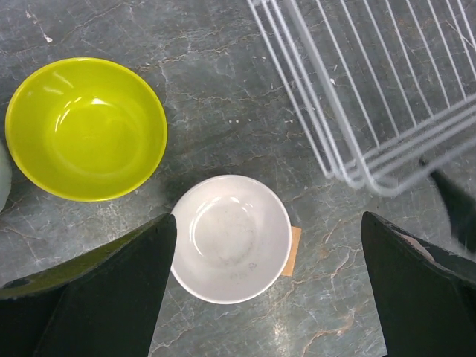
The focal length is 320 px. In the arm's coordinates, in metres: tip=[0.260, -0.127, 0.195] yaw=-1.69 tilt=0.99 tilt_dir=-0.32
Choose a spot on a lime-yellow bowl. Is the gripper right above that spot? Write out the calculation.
Lime-yellow bowl: at (88, 126)
Spot straight below the gripper: (217, 212)
Gap right in the image ≈ -0.115 m
Gap up in the image ≈ 0.078 m
Image right, in the arm's axes = (cos(yaw), sin(yaw)) = (cos(-1.69), sin(-1.69)) = (-0.119, -0.993)
Image up, in the arm's axes = (-sin(yaw), cos(yaw)) = (0.993, -0.119)
Move = gap right * image right + gap up * image up = -0.115 * (-0.119, -0.993) + 0.078 * (0.993, -0.119) = (0.091, 0.105) m
Goal = tip + move = (0.260, -0.127) + (0.091, 0.105) = (0.351, -0.022) m
Distance to move = sqrt(0.091^2 + 0.105^2) = 0.139 m
Lined up (within 0.02 m)? 0.139 >= 0.02, so no
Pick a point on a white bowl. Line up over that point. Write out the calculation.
White bowl: at (234, 236)
Spot straight below the gripper: (217, 212)
Gap right in the image ≈ 0.018 m
Gap up in the image ≈ -0.024 m
Image right, in the arm's axes = (cos(yaw), sin(yaw)) = (cos(-1.69), sin(-1.69)) = (-0.119, -0.993)
Image up, in the arm's axes = (-sin(yaw), cos(yaw)) = (0.993, -0.119)
Move = gap right * image right + gap up * image up = 0.018 * (-0.119, -0.993) + (-0.024) * (0.993, -0.119) = (-0.026, -0.015) m
Goal = tip + move = (0.260, -0.127) + (-0.026, -0.015) = (0.234, -0.142) m
Distance to move = sqrt((-0.026)^2 + (-0.015)^2) = 0.030 m
Lined up already (within 0.02 m)? 0.030 >= 0.02, so no
